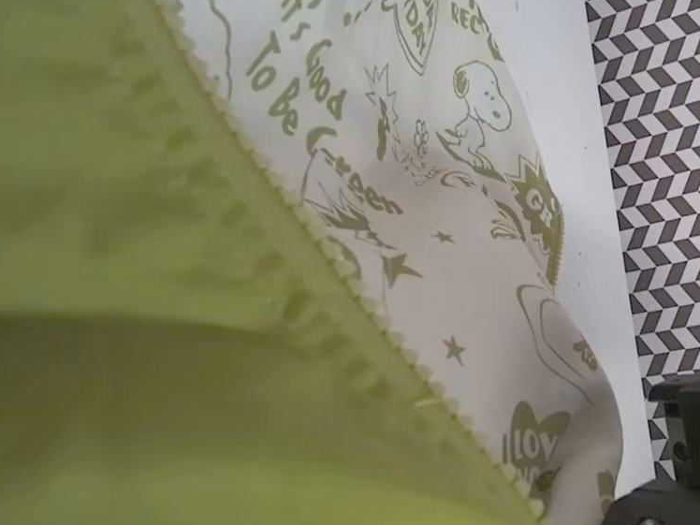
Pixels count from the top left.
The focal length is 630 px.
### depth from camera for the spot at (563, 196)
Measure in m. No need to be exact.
0.54 m.

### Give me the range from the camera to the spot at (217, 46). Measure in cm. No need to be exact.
18 cm.

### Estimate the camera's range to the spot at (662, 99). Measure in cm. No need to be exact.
69 cm.

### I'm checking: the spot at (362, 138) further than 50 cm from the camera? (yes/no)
No.

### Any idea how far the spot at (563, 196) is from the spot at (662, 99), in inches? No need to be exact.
10 in.

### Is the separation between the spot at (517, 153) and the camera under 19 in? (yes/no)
Yes.

